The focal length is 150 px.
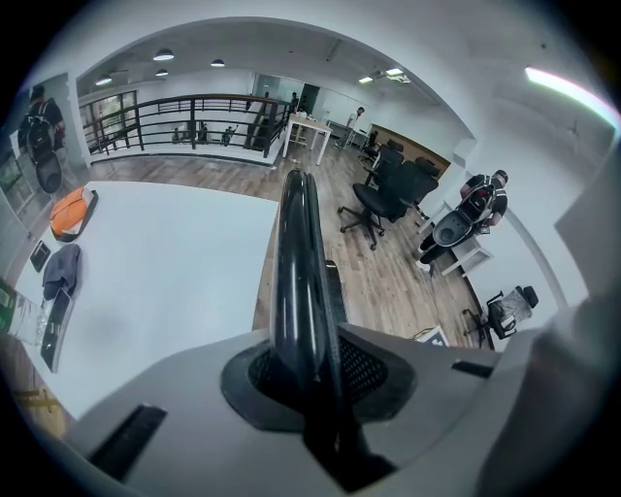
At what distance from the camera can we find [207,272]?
0.236 metres

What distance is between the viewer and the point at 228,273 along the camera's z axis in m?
0.248

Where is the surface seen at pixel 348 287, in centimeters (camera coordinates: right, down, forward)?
(31.9, 32.1, 121.8)

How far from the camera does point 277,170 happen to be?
2169 mm

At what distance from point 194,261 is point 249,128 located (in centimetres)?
294.8

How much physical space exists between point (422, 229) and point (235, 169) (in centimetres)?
332.4

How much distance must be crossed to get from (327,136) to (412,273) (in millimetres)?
2750

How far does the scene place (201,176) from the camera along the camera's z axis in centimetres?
158.7

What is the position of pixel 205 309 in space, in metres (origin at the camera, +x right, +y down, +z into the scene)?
(-0.175, 0.097, 0.201)

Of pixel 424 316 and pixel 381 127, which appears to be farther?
pixel 381 127

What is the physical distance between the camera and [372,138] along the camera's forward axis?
4.130 metres

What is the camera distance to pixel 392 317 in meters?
1.144

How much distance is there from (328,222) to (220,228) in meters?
1.468

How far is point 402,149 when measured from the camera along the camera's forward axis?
2.100 meters

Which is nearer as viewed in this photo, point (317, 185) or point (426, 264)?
point (426, 264)

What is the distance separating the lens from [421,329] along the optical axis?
1.140m

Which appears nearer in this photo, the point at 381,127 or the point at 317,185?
the point at 317,185
